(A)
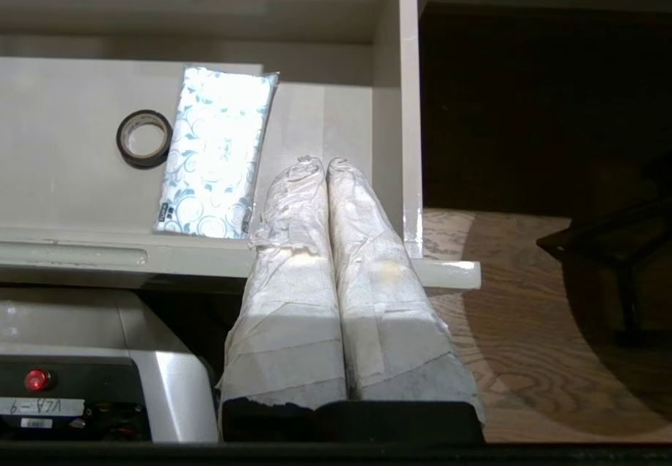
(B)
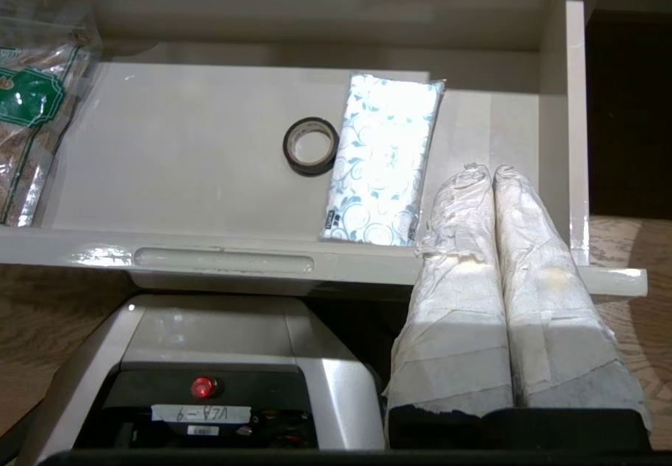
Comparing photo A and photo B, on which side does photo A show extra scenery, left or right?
right
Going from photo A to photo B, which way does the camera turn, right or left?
left
